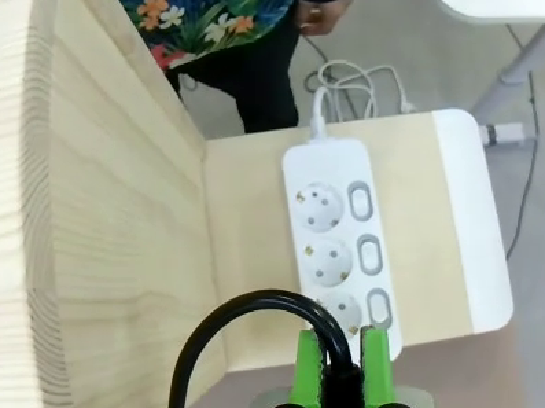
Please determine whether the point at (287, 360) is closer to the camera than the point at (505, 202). yes
